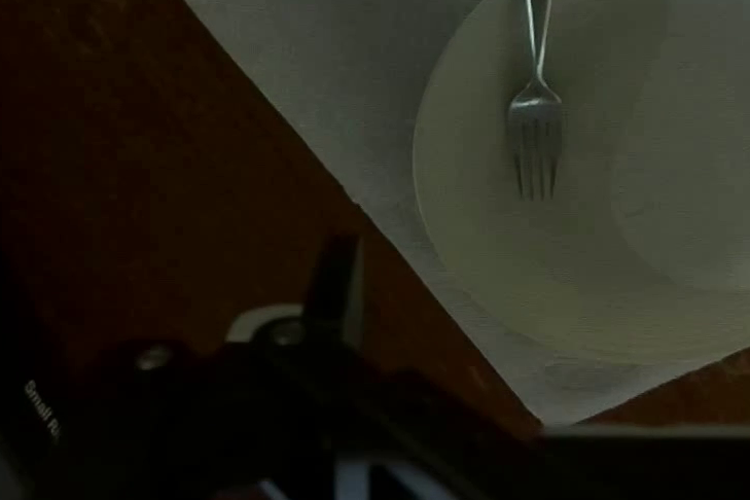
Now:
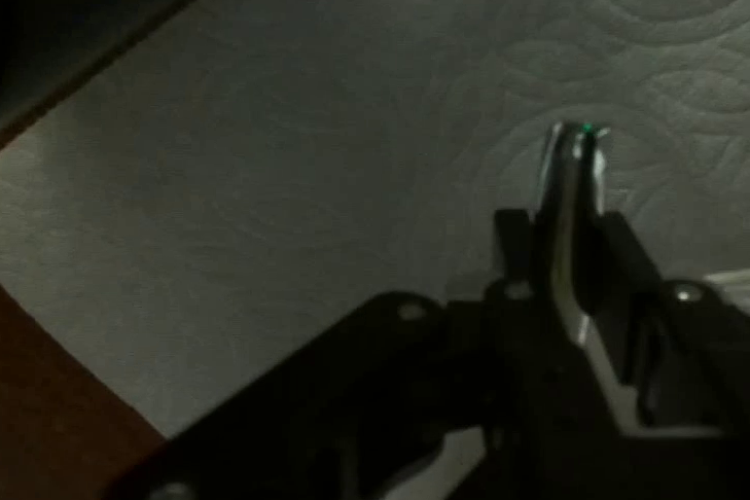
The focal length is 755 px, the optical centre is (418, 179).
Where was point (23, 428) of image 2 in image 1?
[177, 108]
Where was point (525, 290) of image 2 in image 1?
on the gripper
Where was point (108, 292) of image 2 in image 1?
out of view
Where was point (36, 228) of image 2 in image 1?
out of view
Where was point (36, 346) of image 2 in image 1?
[191, 38]
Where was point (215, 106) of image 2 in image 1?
out of view
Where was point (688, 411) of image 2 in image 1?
on the gripper
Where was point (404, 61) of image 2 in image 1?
out of view
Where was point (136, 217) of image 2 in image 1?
out of view
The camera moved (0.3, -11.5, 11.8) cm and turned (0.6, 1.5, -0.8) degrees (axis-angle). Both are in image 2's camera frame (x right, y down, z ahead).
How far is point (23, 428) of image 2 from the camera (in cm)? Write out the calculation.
In image 1: (177, 108)
Lens distortion: small
Without the rotation = (177, 108) rotated by (-0.6, -1.5, 0.8) degrees = (156, 112)
Shift in y = 112 − 428 = -316 px
Pixels from centre = 112 − 179 = -67 px
Depth = (focal length × move down − pixels from centre × move ahead) / shift = (755 × (-11.5) − (-67) × 11.8) / (-316) = (-8682.5 − (-790.6)) / (-316) = -7891.9 / (-316) = 25.0 cm
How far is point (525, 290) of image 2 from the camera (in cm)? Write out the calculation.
In image 1: it moves with the camera, so can't triangulate
Estimated depth ≈ 12.6 cm
